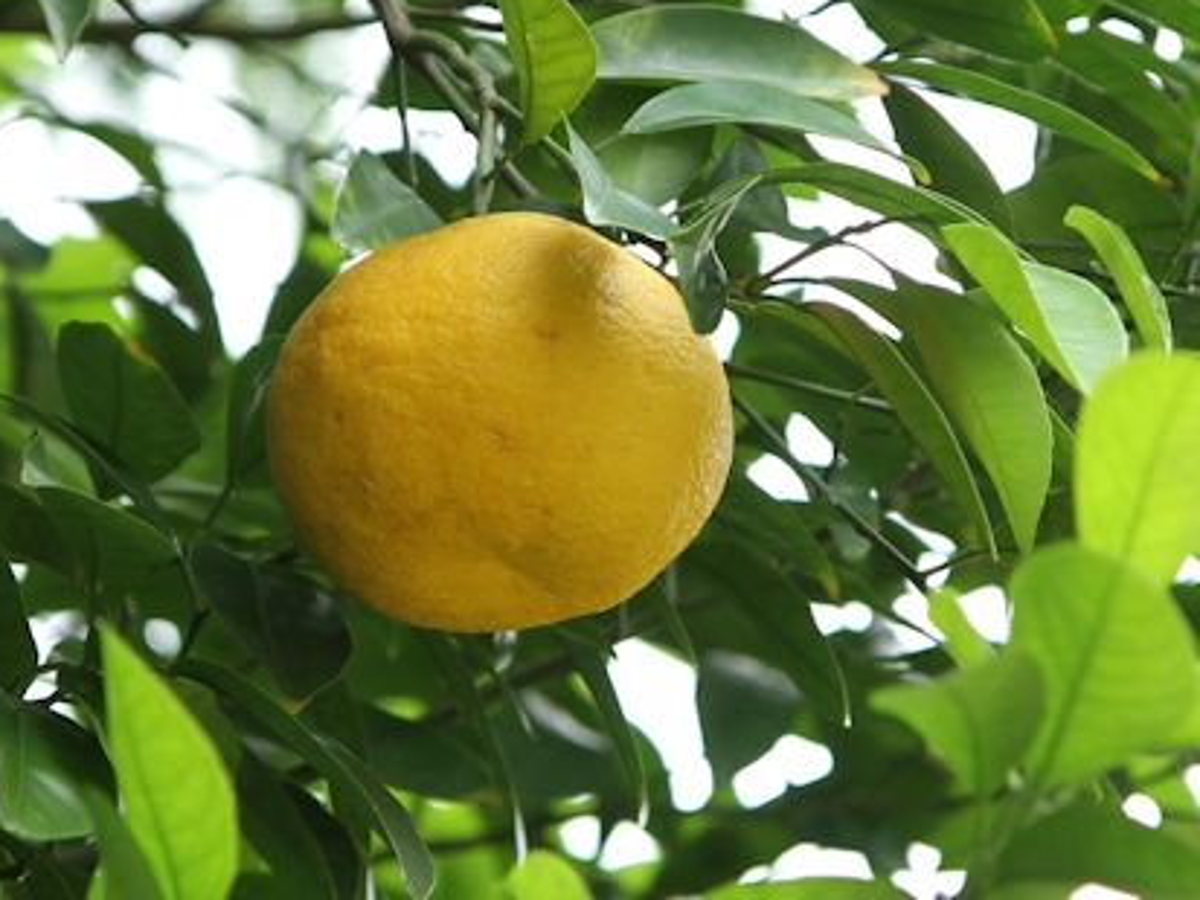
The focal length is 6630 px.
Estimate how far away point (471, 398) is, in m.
1.272
